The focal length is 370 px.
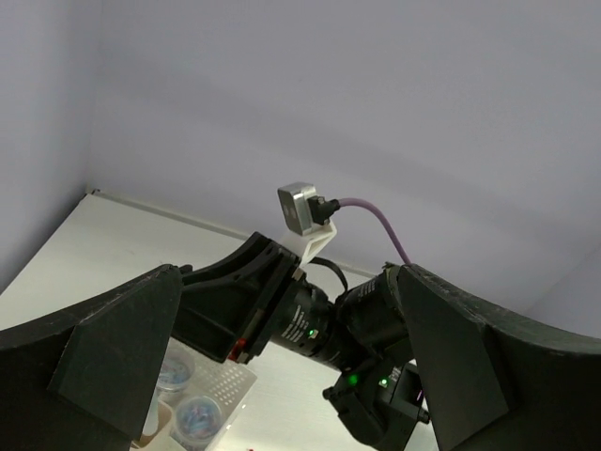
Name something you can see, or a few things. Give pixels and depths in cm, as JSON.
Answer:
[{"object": "bins", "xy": [224, 381], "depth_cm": 46.2}]

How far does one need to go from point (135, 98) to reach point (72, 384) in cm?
68.7

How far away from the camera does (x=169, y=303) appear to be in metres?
0.14

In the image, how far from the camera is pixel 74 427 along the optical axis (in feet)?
0.27

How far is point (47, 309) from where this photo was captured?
20.08 inches

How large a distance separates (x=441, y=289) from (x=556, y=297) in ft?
3.55

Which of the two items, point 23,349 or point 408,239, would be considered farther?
point 408,239

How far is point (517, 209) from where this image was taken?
839 millimetres

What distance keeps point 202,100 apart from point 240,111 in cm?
7.1

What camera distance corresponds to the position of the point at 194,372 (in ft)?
1.56

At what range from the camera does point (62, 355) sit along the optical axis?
3.08 inches

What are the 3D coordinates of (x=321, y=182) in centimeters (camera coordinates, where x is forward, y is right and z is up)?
(77.6, 3.9, 10.1)

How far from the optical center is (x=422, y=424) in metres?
0.32

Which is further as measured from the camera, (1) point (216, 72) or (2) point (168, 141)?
(2) point (168, 141)

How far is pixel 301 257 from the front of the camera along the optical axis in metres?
0.30

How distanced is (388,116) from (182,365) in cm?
55.6

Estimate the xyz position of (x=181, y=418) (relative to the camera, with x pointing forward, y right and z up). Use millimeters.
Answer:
(426, -142, -219)
